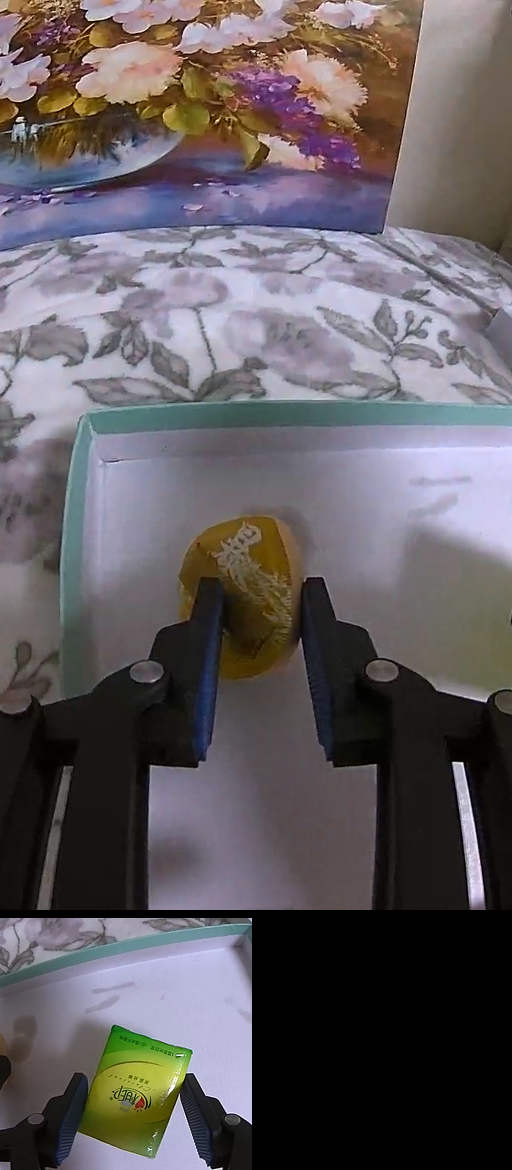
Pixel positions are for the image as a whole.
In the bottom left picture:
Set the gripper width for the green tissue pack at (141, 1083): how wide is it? Around 1.8 inches across.
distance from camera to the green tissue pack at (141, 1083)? Estimated at 4.3 inches.
